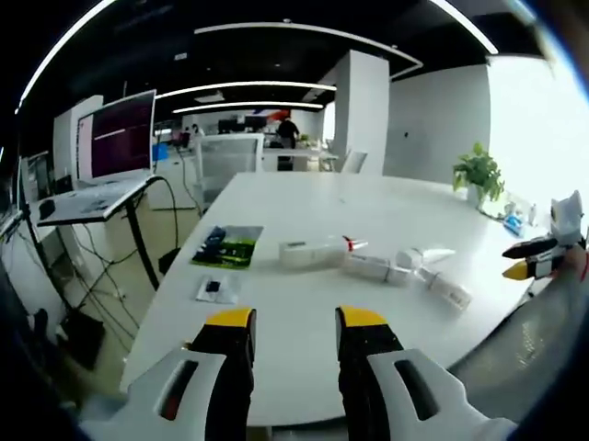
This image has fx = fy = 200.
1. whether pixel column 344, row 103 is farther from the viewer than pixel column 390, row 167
nope
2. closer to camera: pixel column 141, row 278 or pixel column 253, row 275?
pixel column 253, row 275
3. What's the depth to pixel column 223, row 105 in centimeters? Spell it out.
four hundred eighty-two centimetres
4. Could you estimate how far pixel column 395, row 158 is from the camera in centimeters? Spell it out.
three hundred fifty-seven centimetres
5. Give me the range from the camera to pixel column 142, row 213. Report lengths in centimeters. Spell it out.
two hundred thirty-six centimetres
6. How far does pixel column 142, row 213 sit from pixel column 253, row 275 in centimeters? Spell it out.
three hundred sixteen centimetres
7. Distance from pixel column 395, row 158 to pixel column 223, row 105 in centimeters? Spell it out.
four hundred ninety-five centimetres
